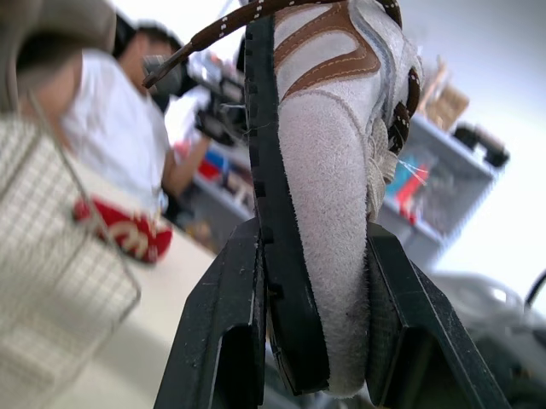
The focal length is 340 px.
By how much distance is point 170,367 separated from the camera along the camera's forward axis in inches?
2.21

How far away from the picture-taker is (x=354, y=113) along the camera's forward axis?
9.0cm

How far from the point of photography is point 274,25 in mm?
131

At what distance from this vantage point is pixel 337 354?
6.9 cm

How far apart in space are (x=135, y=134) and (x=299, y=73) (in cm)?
107.2

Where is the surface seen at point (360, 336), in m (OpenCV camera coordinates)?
(0.018, 0.029, 0.070)

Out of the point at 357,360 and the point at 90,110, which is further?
the point at 90,110

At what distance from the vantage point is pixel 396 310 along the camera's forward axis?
0.061 metres

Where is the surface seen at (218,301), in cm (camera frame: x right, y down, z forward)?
(-1.0, 1.9, 6.3)

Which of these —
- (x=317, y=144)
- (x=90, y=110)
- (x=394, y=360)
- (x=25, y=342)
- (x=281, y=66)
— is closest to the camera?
(x=394, y=360)

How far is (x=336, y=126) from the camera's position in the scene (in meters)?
0.086

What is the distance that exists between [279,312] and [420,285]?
0.093ft

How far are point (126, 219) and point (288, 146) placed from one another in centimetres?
50.9

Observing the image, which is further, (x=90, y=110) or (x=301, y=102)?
(x=90, y=110)

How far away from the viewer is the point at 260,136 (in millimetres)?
94

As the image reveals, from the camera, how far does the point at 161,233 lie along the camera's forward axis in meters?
0.559

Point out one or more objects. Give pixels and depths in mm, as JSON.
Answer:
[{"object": "sneaker", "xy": [328, 145], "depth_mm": 83}]
